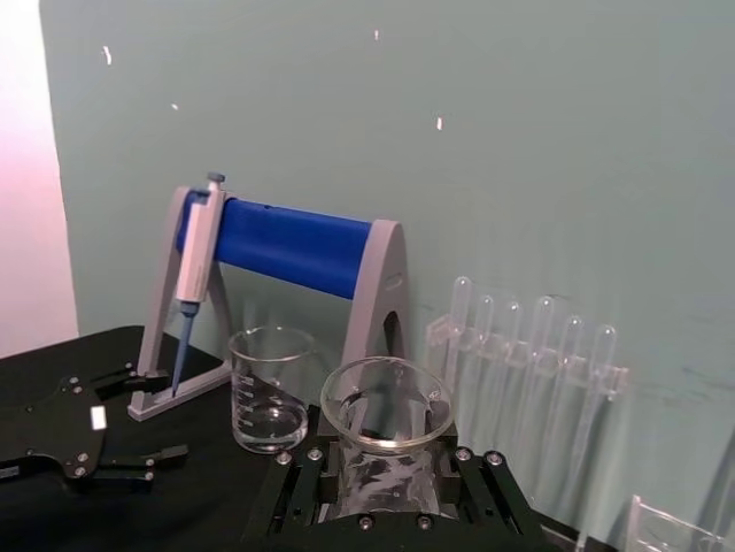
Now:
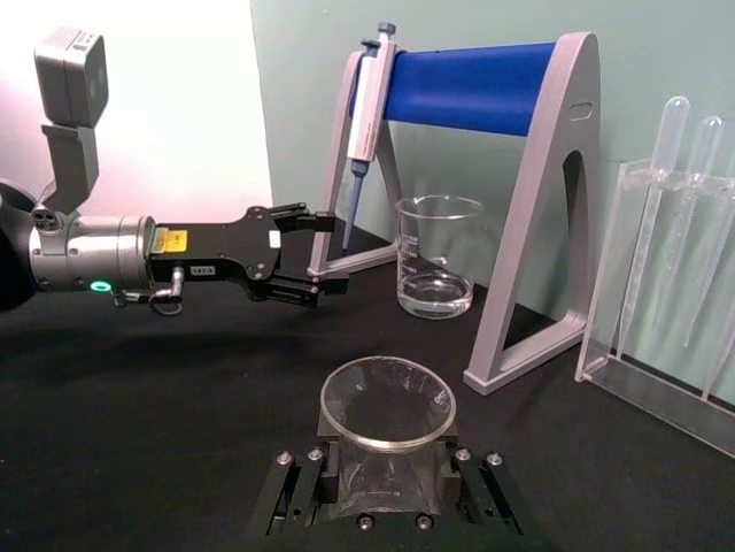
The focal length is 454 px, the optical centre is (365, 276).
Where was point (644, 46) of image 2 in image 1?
[435, 221]
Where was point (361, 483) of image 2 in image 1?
moved
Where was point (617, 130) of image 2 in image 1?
[421, 281]
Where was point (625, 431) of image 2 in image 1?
out of view
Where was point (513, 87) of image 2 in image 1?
[338, 253]
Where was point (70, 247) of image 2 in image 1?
out of view
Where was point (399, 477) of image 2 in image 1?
moved
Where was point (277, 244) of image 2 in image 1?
[102, 423]
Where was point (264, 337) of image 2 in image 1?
[77, 512]
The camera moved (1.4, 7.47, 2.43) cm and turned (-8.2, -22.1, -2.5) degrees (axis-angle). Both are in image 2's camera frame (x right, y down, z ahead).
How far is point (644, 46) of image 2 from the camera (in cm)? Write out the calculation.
Match in image 1: (435, 221)
Lens distortion: small
With the camera's turn undone = (435, 221) rotated by (8.2, 22.1, 2.5) degrees = (647, 147)
Parallax in y = 147 - 46 = 101 px
Pixels from centre = 147 - 276 = -129 px
Depth = (focal length * move down - pixels from centre * move ahead) / parallax = (454 * 7.47 - (-129) * 2.43) / 101 = (3391.38 - (-313.47)) / 101 = 3704.85 / 101 = 36.7 cm
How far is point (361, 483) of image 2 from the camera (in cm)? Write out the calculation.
Match in image 1: it moved, so can't triangulate
Depth by eye ≈ 14.4 cm
